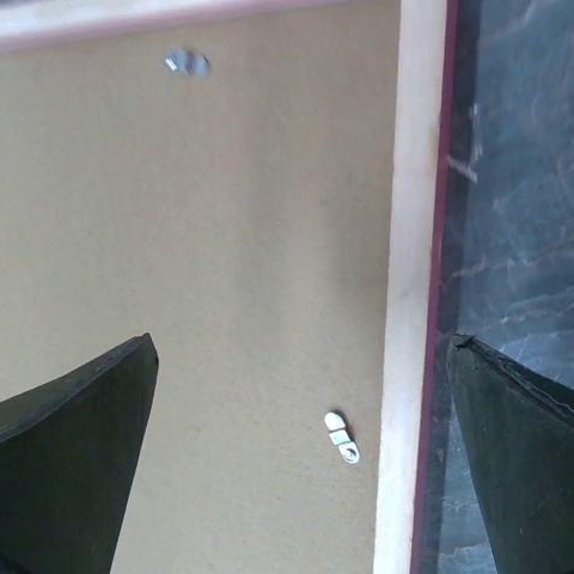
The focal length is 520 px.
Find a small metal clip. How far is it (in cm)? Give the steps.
Pixel: (341, 439)
Edge pixels: (328, 412), (354, 463)
Size in the image = √((354 - 328)² + (463 - 412)²) = 57 px
True size ≈ 2.5 cm
Depth = focal length × true size / size in the image = 520 × 2.5 / 57 = 22.8 cm
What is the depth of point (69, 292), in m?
0.286
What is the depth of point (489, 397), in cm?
11.7
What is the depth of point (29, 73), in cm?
27.3
